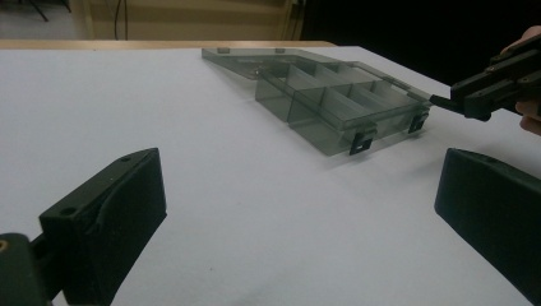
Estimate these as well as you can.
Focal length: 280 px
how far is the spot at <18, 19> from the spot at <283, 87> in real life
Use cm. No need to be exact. ~302 cm
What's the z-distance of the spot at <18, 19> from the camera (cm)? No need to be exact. ~224 cm
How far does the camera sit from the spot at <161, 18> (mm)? ~1457 mm
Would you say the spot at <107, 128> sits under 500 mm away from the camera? yes
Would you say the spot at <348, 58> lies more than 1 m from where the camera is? no
